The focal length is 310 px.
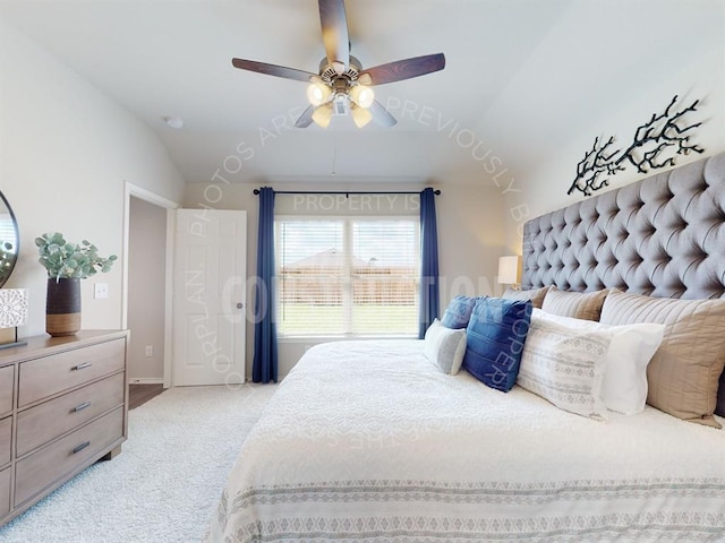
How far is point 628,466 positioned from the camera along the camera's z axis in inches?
38.2

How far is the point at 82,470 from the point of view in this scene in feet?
5.82

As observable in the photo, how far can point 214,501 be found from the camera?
65.6 inches

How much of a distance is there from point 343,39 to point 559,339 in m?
1.73

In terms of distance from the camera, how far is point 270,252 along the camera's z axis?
3486 mm

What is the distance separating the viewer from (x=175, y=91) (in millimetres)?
2363

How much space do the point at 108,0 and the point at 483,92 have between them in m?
2.38

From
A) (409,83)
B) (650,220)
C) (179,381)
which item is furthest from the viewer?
(179,381)

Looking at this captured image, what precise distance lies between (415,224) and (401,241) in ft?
0.85

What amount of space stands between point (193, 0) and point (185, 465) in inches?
107

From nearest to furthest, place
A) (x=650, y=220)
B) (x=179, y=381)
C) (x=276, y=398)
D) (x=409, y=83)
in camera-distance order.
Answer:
(x=276, y=398) → (x=650, y=220) → (x=409, y=83) → (x=179, y=381)

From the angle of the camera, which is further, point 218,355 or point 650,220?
point 218,355

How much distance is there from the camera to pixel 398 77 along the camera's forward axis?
168 centimetres

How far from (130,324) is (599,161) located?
4.77 metres

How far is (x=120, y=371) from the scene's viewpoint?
6.75 ft

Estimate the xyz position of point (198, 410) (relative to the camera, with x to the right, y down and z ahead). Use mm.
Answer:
(-1479, 1254, 2777)

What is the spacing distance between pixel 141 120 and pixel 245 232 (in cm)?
134

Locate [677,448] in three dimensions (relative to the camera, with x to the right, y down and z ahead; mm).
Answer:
(1019, 573, 993)

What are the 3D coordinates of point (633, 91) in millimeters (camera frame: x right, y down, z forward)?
(1607, -1070, 1821)

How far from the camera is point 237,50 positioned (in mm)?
1942

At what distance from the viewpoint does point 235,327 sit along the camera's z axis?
11.2 ft

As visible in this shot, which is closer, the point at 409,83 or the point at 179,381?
the point at 409,83

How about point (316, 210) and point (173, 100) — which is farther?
point (316, 210)
